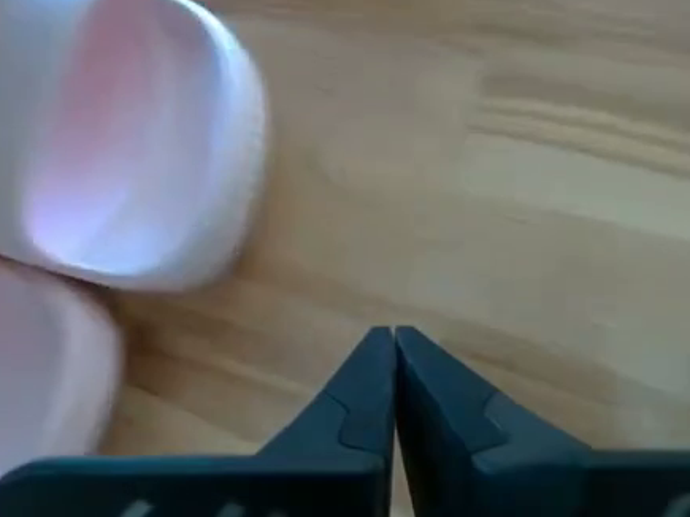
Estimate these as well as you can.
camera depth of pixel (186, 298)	17.1 centimetres
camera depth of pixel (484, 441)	6.0 centimetres
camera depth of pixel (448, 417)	6.7 centimetres
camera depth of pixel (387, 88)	16.1 centimetres
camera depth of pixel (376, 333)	10.0 centimetres
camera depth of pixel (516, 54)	14.9 centimetres
